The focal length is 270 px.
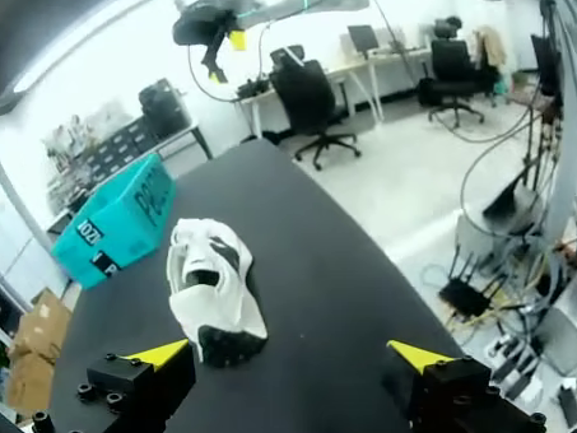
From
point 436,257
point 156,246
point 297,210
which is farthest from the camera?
point 436,257

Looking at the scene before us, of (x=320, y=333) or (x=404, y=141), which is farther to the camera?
(x=404, y=141)

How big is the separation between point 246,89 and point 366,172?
1.551m

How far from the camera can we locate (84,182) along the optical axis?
264.0 centimetres

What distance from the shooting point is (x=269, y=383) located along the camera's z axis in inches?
9.79

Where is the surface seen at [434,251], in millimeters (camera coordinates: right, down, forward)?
(699, 154, 1142)

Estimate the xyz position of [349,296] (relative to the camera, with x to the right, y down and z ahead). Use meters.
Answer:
(0.075, 0.096, 0.312)

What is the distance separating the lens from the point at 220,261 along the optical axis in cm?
32.1

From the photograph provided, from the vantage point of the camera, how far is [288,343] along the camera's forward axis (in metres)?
0.285

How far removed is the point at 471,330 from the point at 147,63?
11.911 feet

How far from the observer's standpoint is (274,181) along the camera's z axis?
651 mm

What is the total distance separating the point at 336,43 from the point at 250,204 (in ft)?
10.809

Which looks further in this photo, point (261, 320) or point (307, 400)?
point (261, 320)

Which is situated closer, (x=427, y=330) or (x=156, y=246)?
(x=427, y=330)

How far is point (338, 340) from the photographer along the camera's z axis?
0.878 ft

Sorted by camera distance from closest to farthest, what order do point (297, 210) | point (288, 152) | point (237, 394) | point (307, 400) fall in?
1. point (307, 400)
2. point (237, 394)
3. point (297, 210)
4. point (288, 152)

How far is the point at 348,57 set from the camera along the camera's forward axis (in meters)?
3.036

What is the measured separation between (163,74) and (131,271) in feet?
9.611

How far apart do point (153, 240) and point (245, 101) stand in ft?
7.971

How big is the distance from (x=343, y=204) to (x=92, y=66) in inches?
129.85

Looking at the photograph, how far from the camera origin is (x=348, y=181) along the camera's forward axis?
204.5 cm

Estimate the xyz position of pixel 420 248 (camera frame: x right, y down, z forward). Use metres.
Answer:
(0.658, 0.150, 1.216)

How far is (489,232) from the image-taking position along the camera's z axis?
0.783 m
